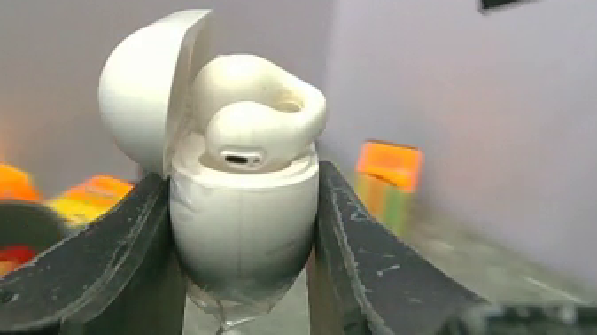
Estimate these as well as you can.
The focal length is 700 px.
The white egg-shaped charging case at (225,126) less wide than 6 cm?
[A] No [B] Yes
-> [B]
